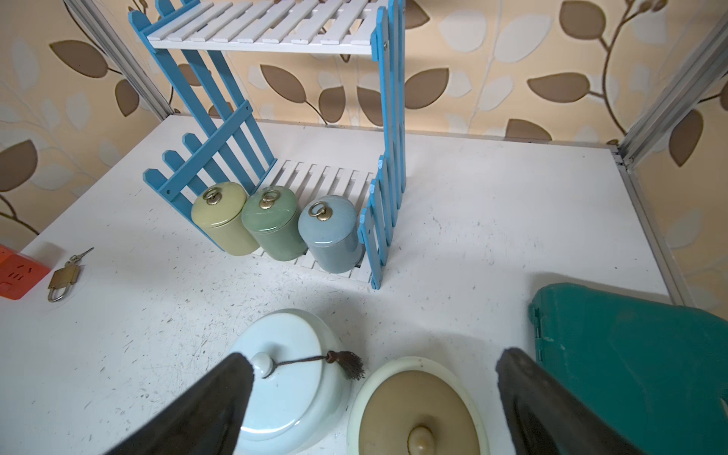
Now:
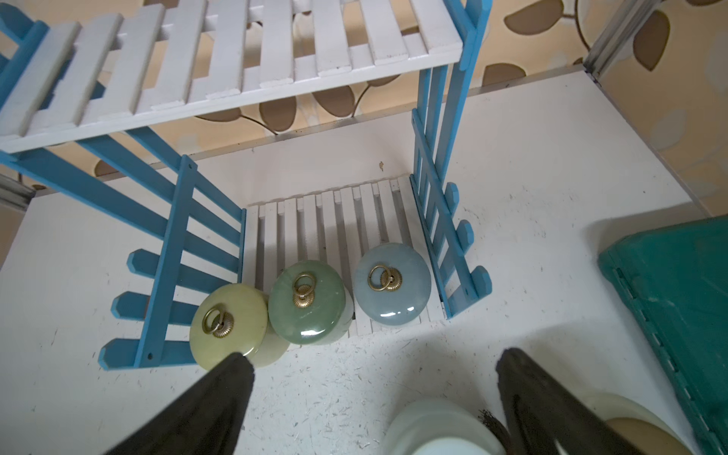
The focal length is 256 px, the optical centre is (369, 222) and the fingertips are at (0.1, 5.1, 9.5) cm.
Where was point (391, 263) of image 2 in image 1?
[330, 205]
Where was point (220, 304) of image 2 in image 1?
[219, 188]
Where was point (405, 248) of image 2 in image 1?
[345, 201]
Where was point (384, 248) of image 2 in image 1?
[331, 196]
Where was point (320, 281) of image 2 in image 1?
[281, 198]
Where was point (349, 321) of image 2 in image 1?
[299, 253]
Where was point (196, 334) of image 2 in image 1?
[198, 201]
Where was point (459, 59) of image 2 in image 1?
[371, 54]
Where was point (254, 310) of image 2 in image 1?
[236, 199]
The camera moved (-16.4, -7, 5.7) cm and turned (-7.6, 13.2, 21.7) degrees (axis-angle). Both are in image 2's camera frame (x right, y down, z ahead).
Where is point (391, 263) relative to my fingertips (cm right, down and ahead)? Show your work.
Same point in image 1: (330, 205)
Lens distortion: small
With the camera's turn undone = (330, 205) rotated by (7.6, -13.2, -21.7) degrees = (256, 198)
Shift in x = 256 - 391 = -135 px
Pixels from centre = 256 - 369 = -113 px
Depth = (focal length × move right - pixels from centre × move ahead) / shift = (256 × (-16.4) - (-113) × 5.7) / (-135) = (-4198.4 - (-644.1)) / (-135) = -3554.3 / (-135) = 26.3 cm
Right of the camera ≈ 2.2 cm
Down from the camera ≈ 4.0 cm
From the fingertips = (right, down, depth) - fingertips = (2.2, 4.0, 26.3) - (0.1, 5.1, 9.5) = (2.1, -1.1, 16.8) cm
Between the fingers? no
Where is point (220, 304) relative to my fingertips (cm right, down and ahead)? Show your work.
Same point in image 1: (219, 188)
Lens distortion: small
With the camera's turn undone = (219, 188) rotated by (7.6, -13.2, -21.7) degrees = (114, 227)
Shift in x = 114 - 220 = -106 px
Pixels from centre = 114 - 369 = -255 px
Depth = (focal length × move right - pixels from centre × move ahead) / shift = (256 × (-16.4) - (-255) × 5.7) / (-106) = (-4198.4 - (-1453.5)) / (-106) = -2744.9 / (-106) = 25.9 cm
Right of the camera ≈ -15.2 cm
Down from the camera ≈ 7.8 cm
From the fingertips = (right, down, depth) - fingertips = (-15.2, 7.8, 25.9) - (0.1, 5.1, 9.5) = (-15.3, 2.7, 16.4) cm
Between the fingers? no
